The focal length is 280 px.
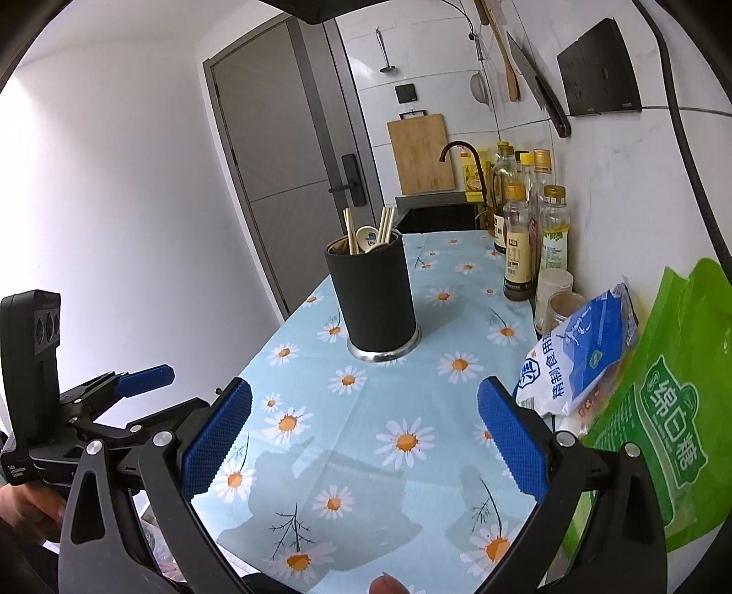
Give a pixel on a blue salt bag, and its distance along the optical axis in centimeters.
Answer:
[577,357], 21.1 centimeters

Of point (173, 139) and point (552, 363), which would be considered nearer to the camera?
point (552, 363)

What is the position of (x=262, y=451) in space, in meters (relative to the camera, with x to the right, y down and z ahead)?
(-0.125, 0.184, 0.299)

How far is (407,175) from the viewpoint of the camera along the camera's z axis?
1201mm

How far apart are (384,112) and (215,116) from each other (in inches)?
43.32

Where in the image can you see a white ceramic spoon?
(368, 238)

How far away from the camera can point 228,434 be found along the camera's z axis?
8.7cm

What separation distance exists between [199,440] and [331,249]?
342mm

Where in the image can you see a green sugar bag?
(664,411)

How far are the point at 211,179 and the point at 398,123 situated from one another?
116.1 centimetres

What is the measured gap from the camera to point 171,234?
4.050 ft

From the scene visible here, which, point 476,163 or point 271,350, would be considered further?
point 476,163

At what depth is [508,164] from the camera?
521mm

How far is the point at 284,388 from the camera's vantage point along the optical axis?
39.4 cm

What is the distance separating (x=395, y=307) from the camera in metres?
0.376

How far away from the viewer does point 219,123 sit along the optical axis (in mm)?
1335

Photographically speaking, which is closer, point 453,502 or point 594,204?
point 453,502

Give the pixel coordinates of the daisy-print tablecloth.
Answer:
(389, 402)

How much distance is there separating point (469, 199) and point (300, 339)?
3.270 ft

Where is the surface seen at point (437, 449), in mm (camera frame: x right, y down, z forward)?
(78, 154, 259)

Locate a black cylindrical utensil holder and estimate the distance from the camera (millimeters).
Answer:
(374, 297), 362 millimeters

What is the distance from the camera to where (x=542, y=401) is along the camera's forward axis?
0.237m
